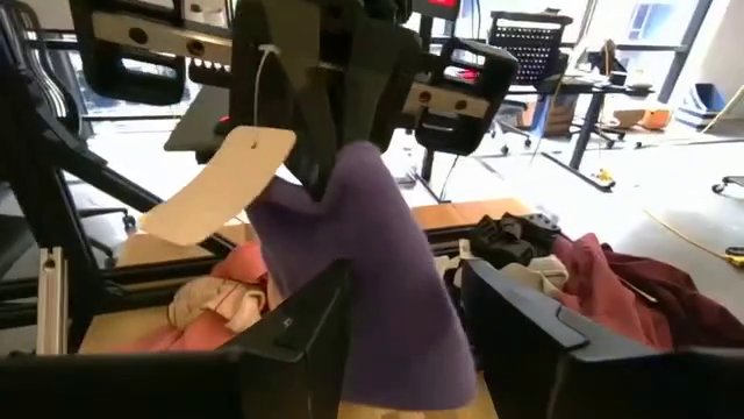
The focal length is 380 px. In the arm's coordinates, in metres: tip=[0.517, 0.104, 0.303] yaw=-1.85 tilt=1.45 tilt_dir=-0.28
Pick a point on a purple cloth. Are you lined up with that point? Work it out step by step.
Purple cloth: pixel (384, 256)
Where the gripper would land if lowered vertically: (415, 272)
Error right in the picture ≈ -0.009 m
Error up in the picture ≈ 0.002 m
Picture right, in the arm's axes = (cos(yaw), sin(yaw)) = (cos(-1.85), sin(-1.85)) = (-0.276, -0.961)
Picture up, in the arm's axes = (-sin(yaw), cos(yaw)) = (0.961, -0.276)
Move = error right × picture right + error up × picture up = -0.009 × (-0.276, -0.961) + 0.002 × (0.961, -0.276) = (0.004, 0.008) m
Target = tip + move = (0.517, 0.104) + (0.004, 0.008) = (0.521, 0.112) m
Length of the move = √(0.004² + 0.008²) = 0.009 m
Lined up (within 0.02 m)? 0.009 < 0.02, so yes
